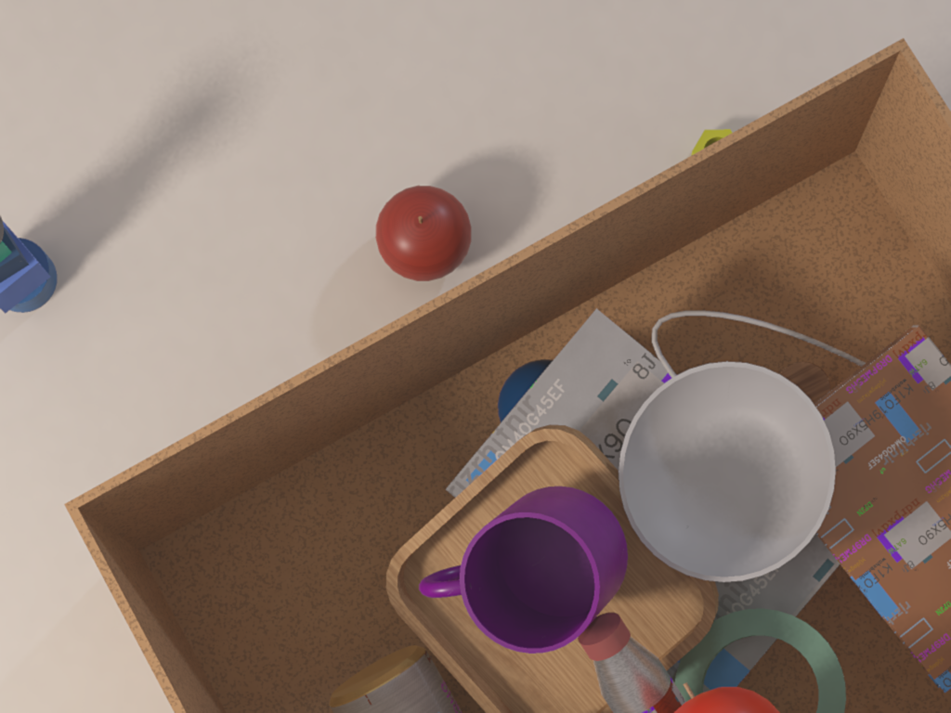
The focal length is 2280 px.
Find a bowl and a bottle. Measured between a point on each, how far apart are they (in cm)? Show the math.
Bowl: at (726, 472), depth ≈ 146.1 cm
Bottle: at (628, 669), depth ≈ 140.3 cm
Difference in the image plane ≈ 13.6 cm
Depth difference = 146.1 - 140.3 = 5.8 cm
Straight-line distance = sqrt(difference in the image plane^2 + depth difference^2) = sqrt(13.6^2 + 5.8^2) = 14.8 cm
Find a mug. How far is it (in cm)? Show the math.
Pixel: (539, 570)
Edges: (478, 627), (611, 512)
Apparent size = sqrt((611 - 478)^2 + (627 - 512)^2) = 176 px
Actual size ≈ 11.5 cm
Distance = focal length * actual size / apparent size = 2280 * 11.5 / 176 = 149.0 cm
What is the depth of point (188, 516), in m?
1.591
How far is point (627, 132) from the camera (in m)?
1.664
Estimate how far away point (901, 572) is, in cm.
147.0
